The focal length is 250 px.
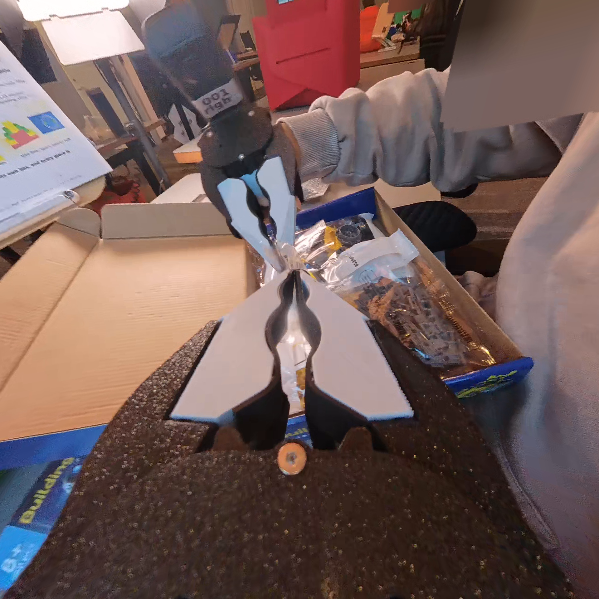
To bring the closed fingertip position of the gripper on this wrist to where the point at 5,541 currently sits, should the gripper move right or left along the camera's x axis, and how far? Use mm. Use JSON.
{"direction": "left", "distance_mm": 251}

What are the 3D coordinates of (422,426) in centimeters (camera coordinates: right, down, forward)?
(3.0, 3.1, 6.2)

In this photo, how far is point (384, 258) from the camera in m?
0.315

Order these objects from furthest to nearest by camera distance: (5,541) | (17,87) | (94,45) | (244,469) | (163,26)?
(94,45) → (17,87) → (5,541) → (163,26) → (244,469)

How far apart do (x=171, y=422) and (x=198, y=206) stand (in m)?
0.392

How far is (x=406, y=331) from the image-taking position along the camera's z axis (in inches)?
9.52

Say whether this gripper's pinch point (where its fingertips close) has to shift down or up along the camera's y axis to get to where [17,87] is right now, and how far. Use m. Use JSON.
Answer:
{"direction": "up", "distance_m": 0.274}

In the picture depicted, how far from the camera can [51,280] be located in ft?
1.018

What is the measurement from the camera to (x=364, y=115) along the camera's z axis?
0.978 ft

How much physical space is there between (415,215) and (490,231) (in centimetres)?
138.9

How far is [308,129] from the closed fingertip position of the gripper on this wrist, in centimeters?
23.5

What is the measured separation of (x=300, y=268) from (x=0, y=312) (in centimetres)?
32.4

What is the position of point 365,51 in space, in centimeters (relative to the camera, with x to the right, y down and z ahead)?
(66.9, -252.9, 256.0)

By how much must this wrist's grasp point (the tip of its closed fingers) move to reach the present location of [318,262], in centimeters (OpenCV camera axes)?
(2.7, -3.8, 20.1)

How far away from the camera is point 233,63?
110.47 inches

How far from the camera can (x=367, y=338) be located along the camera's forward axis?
89 millimetres

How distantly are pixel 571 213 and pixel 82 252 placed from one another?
21.77 inches

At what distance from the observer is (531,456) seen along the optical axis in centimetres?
19.7

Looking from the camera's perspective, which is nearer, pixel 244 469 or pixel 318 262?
pixel 244 469

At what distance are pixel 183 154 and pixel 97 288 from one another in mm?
669

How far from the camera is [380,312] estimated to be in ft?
0.873

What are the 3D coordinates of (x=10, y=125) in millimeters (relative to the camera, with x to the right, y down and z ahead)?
(-386, -232, 335)

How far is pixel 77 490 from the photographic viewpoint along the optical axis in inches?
2.05

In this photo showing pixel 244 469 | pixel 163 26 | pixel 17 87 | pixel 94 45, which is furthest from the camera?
pixel 94 45

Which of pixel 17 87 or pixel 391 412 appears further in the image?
pixel 17 87

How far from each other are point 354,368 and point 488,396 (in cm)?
23.3

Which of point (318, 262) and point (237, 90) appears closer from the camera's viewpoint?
point (237, 90)
